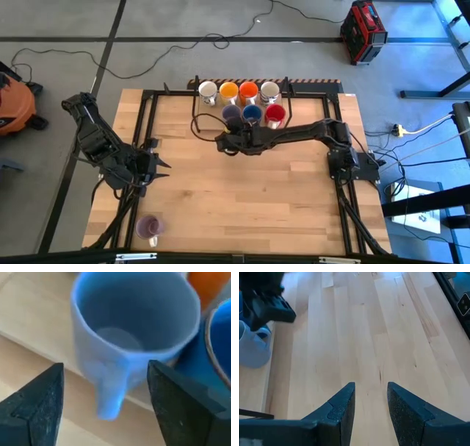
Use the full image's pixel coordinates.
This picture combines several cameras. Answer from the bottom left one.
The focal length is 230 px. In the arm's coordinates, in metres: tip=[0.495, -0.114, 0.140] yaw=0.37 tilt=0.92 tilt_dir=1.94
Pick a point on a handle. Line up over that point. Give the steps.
Handle: at (110, 393)
Where the gripper would land: (101, 396)
Gap right in the image ≈ 0.005 m
Gap up in the image ≈ 0.002 m
Image right, in the arm's axes = (cos(yaw), sin(yaw)) = (cos(0.37), sin(0.37)) = (0.932, 0.362)
Image up, in the arm's axes = (-sin(yaw), cos(yaw)) = (-0.362, 0.932)
Move = gap right · image right + gap up · image up = 0.005 · (0.932, 0.362) + 0.002 · (-0.362, 0.932) = (0.004, 0.004) m
New position = tip + move = (0.495, -0.114) + (0.004, 0.004) = (0.499, -0.110) m
Length of the move = √(0.004² + 0.004²) = 0.006 m
Lined up already (within 0.02 m)? 0.006 < 0.02, so yes
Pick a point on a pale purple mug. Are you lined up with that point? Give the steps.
Pale purple mug: at (137, 313)
Where the gripper would land: (101, 396)
Gap right in the image ≈ 0.035 m
Gap up in the image ≈ 0.079 m
Image right, in the arm's axes = (cos(yaw), sin(yaw)) = (cos(0.37), sin(0.37)) = (0.932, 0.362)
Image up, in the arm's axes = (-sin(yaw), cos(yaw)) = (-0.362, 0.932)
Move = gap right · image right + gap up · image up = 0.035 · (0.932, 0.362) + 0.079 · (-0.362, 0.932) = (0.004, 0.086) m
New position = tip + move = (0.495, -0.114) + (0.004, 0.086) = (0.499, -0.028) m
Length of the move = √(0.004² + 0.086²) = 0.086 m
Lined up (within 0.02 m)? 0.086 ≥ 0.02, so no
